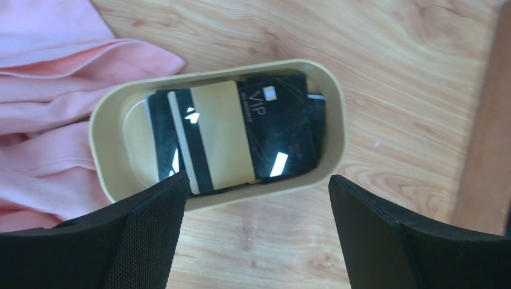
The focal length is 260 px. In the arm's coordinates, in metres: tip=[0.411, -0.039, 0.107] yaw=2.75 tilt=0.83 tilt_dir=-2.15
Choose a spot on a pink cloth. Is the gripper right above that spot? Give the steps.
Pink cloth: at (66, 61)
Where the gripper would land: (242, 163)
Error right in the picture ≈ -0.121 m
Error up in the picture ≈ 0.071 m
Picture right, in the arm's axes = (cos(yaw), sin(yaw)) = (cos(2.75), sin(2.75)) = (-0.924, 0.382)
Picture up, in the arm's axes = (-sin(yaw), cos(yaw)) = (-0.382, -0.924)
Move = error right × picture right + error up × picture up = -0.121 × (-0.924, 0.382) + 0.071 × (-0.382, -0.924) = (0.085, -0.112) m
Goal = tip + move = (0.411, -0.039) + (0.085, -0.112) = (0.496, -0.151) m
Length of the move = √(0.085² + (-0.112)²) = 0.141 m
Lined up (within 0.02 m)? 0.141 ≥ 0.02, so no
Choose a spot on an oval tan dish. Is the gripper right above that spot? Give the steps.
Oval tan dish: at (121, 138)
Where the gripper would land: (242, 163)
Error right in the picture ≈ -0.097 m
Error up in the picture ≈ 0.020 m
Picture right, in the arm's axes = (cos(yaw), sin(yaw)) = (cos(2.75), sin(2.75)) = (-0.924, 0.382)
Picture up, in the arm's axes = (-sin(yaw), cos(yaw)) = (-0.382, -0.924)
Move = error right × picture right + error up × picture up = -0.097 × (-0.924, 0.382) + 0.020 × (-0.382, -0.924) = (0.082, -0.056) m
Goal = tip + move = (0.411, -0.039) + (0.082, -0.056) = (0.493, -0.095) m
Length of the move = √(0.082² + (-0.056)²) = 0.099 m
Lined up (within 0.02 m)? 0.099 ≥ 0.02, so no
